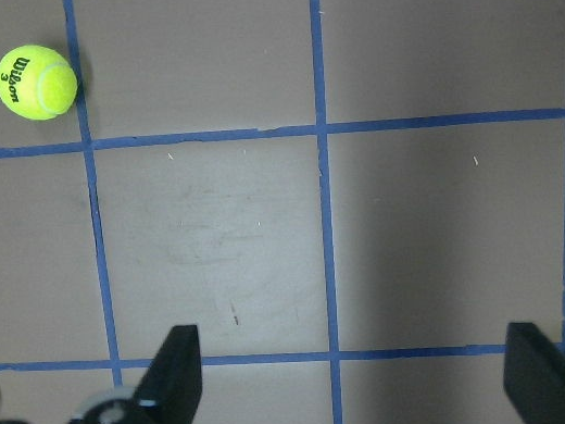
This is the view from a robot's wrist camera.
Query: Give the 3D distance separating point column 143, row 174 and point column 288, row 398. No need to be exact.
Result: 28 cm
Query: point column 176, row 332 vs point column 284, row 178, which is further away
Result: point column 284, row 178
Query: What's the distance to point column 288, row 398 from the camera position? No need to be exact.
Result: 54 cm
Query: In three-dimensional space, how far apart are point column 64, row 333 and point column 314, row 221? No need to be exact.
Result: 30 cm
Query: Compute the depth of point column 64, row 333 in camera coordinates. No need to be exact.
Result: 56 cm
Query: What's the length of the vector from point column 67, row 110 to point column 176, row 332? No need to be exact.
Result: 46 cm
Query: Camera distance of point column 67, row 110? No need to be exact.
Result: 53 cm
